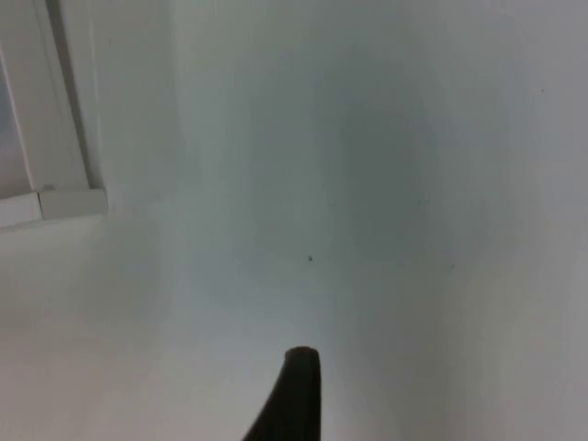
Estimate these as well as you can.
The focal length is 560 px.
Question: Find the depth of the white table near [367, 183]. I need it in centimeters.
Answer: Somewhere near 30.0 centimeters.

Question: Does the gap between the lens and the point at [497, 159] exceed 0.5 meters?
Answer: No.

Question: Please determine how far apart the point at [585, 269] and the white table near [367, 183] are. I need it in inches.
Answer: Around 4.8 inches.

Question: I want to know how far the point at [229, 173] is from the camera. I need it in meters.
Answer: I'd say 0.305 meters.

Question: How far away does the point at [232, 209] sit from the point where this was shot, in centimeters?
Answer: Looks like 30.4 centimeters.

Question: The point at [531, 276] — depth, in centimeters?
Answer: That's 29.4 centimeters.

